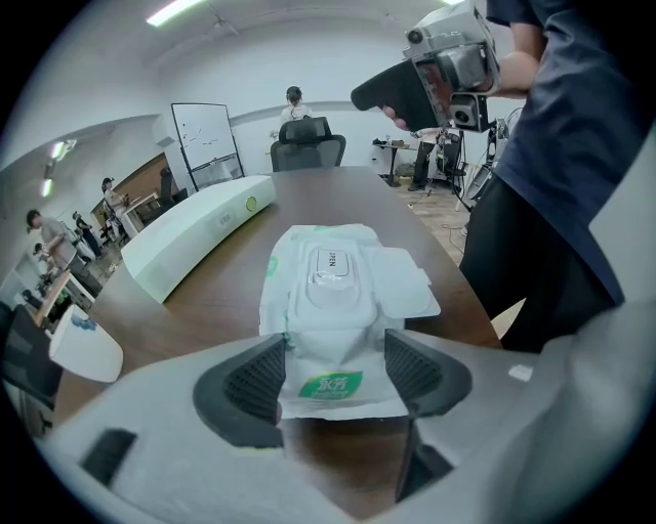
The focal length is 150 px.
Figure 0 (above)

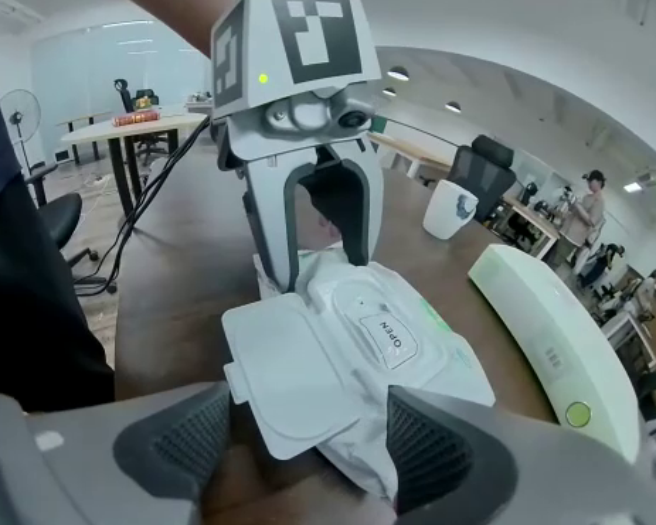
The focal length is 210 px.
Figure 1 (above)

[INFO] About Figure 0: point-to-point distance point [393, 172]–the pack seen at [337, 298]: 355.3 centimeters
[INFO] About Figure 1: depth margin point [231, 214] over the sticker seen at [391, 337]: 14.4 centimeters
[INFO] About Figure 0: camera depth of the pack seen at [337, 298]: 11.6 centimeters
